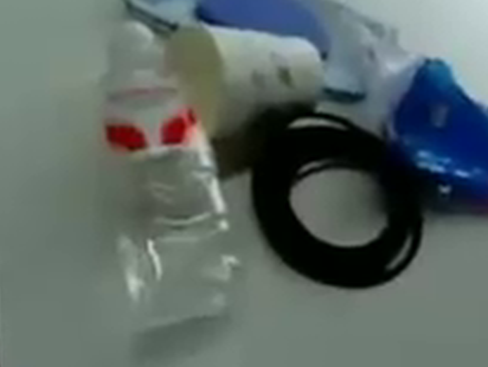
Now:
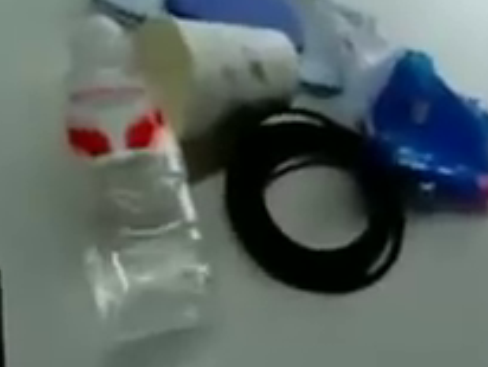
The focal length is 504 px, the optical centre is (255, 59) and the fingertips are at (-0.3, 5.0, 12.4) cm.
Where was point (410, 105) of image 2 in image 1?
[429, 109]
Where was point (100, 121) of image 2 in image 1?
[137, 119]
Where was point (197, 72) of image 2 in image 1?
[228, 76]
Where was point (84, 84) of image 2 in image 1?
[120, 85]
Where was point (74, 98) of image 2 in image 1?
[111, 98]
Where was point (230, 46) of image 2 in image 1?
[260, 52]
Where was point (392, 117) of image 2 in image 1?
[412, 121]
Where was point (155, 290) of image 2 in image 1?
[185, 277]
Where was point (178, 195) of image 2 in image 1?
[209, 189]
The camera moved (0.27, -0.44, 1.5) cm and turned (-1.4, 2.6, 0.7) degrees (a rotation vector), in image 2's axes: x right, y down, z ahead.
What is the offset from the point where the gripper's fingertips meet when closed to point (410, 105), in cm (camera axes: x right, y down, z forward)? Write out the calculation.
In image 1: (429, 109)
Lens distortion: too large to triangulate
Depth by eye ≈ 30.2 cm
Right of the camera ≈ 9.6 cm
Down from the camera ≈ 2.9 cm
From the fingertips = (right, down, depth) − fingertips = (9.6, 2.9, 30.2) − (-0.3, 5.0, 12.4) = (9.9, -2.1, 17.8) cm
If I closed now, would that point be between the fingertips? no
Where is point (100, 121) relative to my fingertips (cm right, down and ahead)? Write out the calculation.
In image 1: (137, 119)
Lens distortion: too large to triangulate
Depth by eye ≈ 21.6 cm
Right of the camera ≈ -6.9 cm
Down from the camera ≈ 2.8 cm
From the fingertips = (right, down, depth) − fingertips = (-6.9, 2.8, 21.6) − (-0.3, 5.0, 12.4) = (-6.6, -2.2, 9.2) cm
If I closed now, would that point be between the fingertips? no
